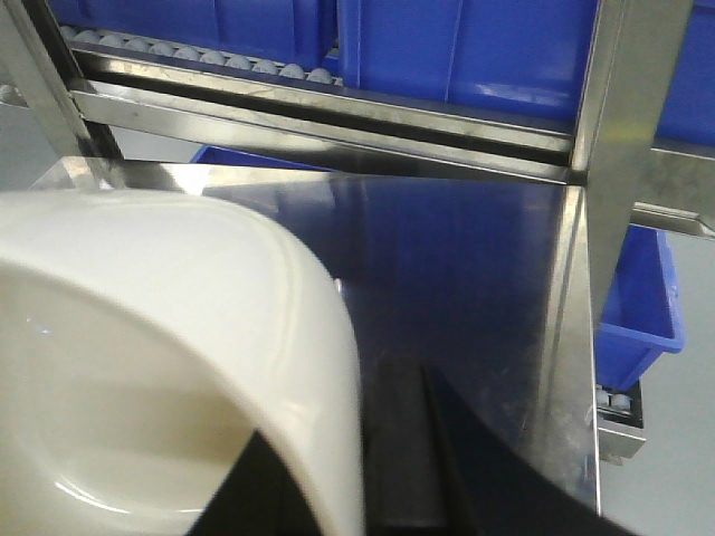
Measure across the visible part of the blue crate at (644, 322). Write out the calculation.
Actual span ~ 30.0 cm
Edge pixels: (625, 390), (667, 246)
Span in pixels = sqrt((667 - 625)**2 + (390 - 246)**2) = 150 px
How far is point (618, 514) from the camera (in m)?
1.10
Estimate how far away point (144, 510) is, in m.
0.15
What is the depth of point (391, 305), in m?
0.44
